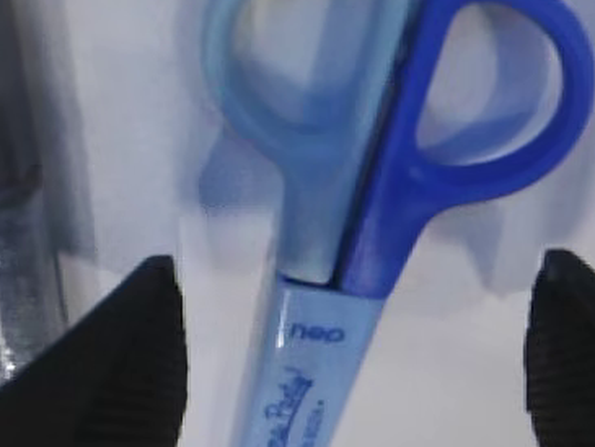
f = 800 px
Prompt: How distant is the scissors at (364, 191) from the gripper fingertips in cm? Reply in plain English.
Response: It's 1.4 cm.

